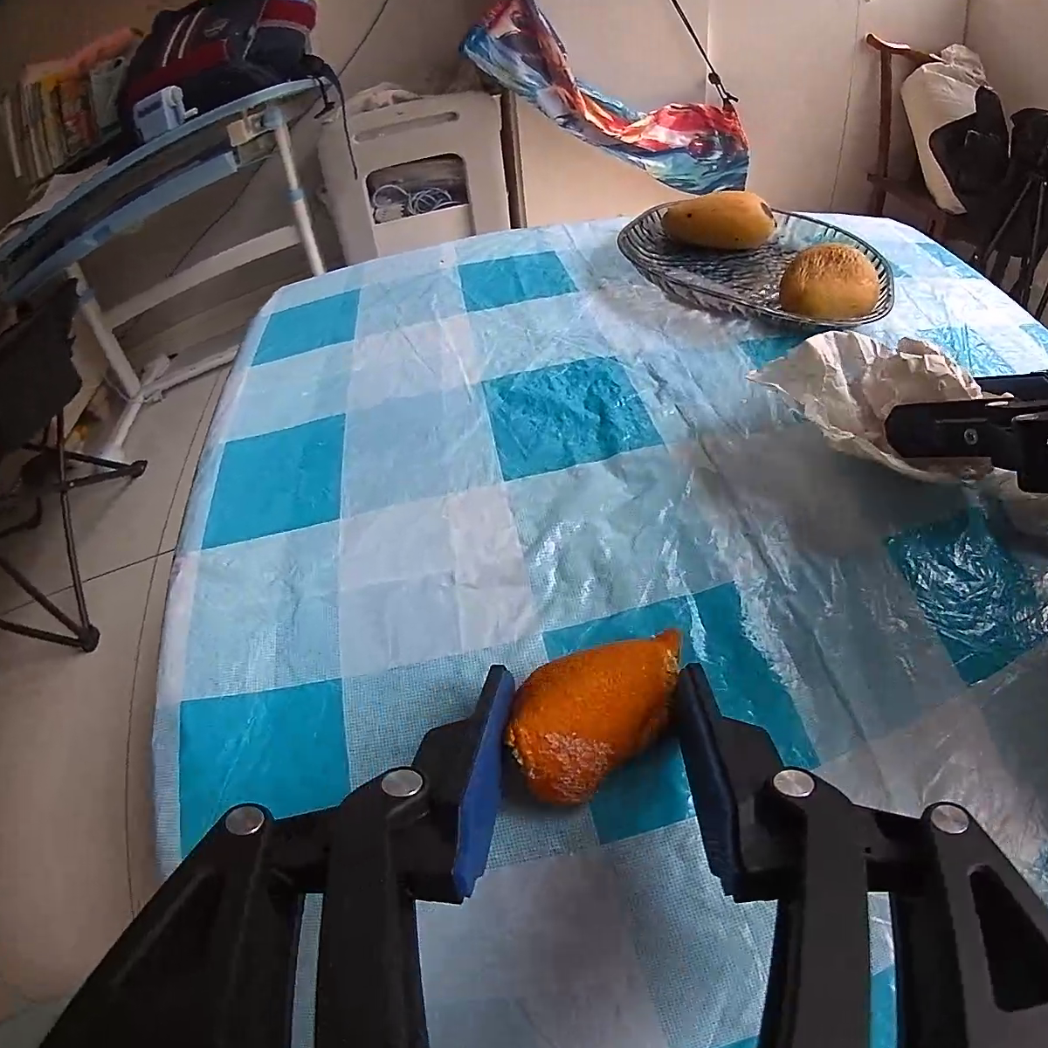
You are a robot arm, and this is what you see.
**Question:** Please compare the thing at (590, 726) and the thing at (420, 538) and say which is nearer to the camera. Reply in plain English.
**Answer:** Should be the thing at (590, 726).

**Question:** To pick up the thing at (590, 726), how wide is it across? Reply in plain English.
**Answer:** Close to 2.8 cm.

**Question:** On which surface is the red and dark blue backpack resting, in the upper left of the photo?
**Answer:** On a blue-edged desk

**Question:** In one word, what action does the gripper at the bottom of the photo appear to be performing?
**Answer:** Grasping

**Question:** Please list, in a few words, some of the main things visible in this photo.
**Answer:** Table, checked tablecloth, glass dish, crumpled paper, backpack, grippers

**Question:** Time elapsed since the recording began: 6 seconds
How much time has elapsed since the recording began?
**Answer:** The elapsed time is 6 seconds.

